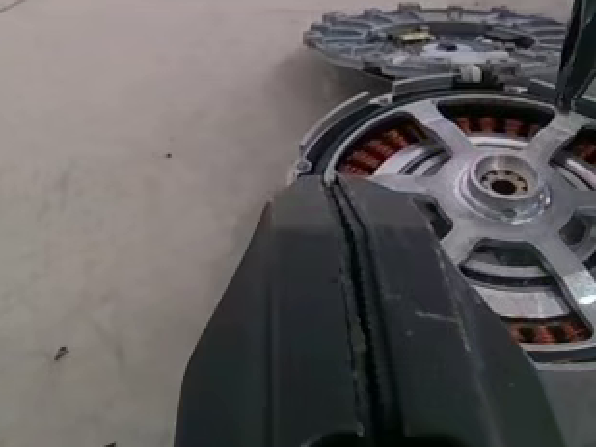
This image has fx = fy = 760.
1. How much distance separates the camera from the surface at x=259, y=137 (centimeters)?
Roughly 22.5cm
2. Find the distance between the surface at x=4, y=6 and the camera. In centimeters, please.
Roughly 29.2cm
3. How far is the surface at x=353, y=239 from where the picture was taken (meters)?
Roughly 0.077m
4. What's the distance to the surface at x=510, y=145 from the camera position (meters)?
Roughly 0.173m
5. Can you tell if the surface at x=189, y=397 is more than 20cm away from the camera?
No
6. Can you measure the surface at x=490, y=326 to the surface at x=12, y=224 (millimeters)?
Roughly 158mm
